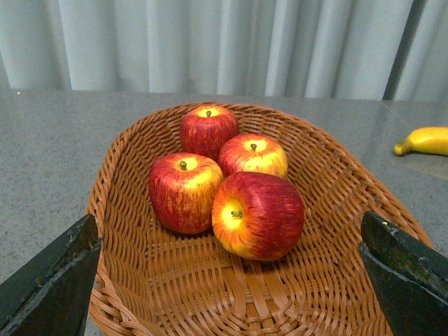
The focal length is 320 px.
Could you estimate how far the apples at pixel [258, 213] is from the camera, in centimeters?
22.0 cm.
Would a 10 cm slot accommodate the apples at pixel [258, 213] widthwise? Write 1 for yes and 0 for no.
1
